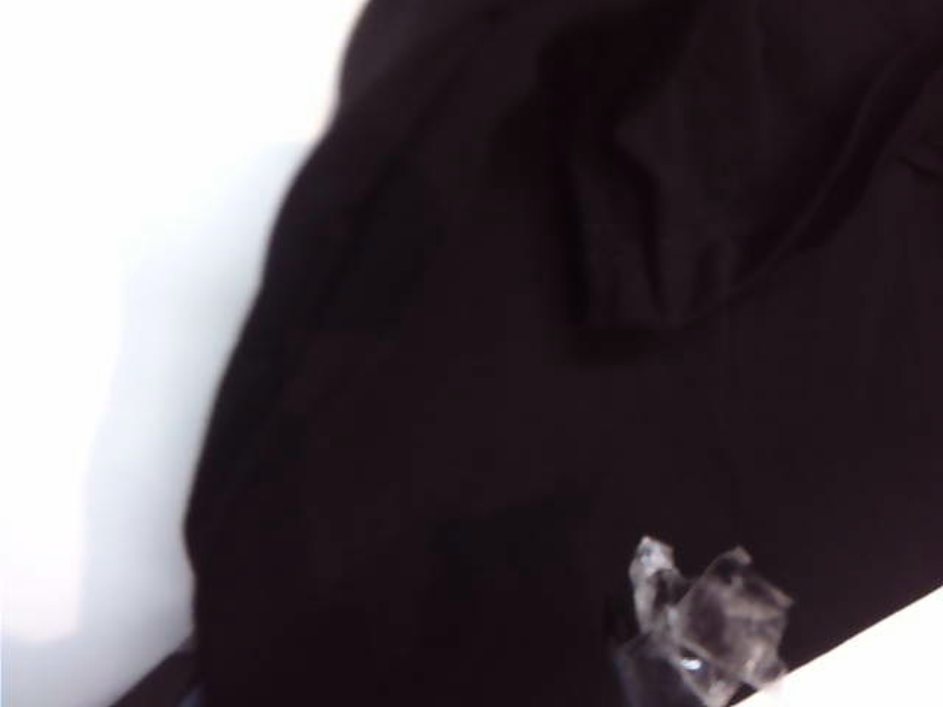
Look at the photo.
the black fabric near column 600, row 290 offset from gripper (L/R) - 3.5 cm to the right.
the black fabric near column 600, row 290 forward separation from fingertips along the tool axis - 7.5 cm.
